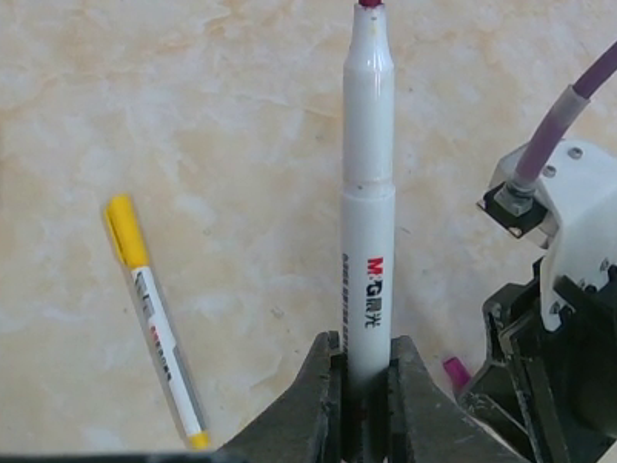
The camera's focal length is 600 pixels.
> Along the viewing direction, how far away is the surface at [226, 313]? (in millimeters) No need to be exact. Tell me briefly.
Approximately 342 mm.
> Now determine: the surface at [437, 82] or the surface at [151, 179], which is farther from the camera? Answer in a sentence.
The surface at [437, 82] is farther.
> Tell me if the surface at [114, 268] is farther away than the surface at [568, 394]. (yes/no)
yes
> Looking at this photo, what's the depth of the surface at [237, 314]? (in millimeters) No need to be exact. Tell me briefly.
About 343 mm from the camera.
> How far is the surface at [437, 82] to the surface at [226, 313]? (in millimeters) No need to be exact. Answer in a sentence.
My estimate is 237 mm.
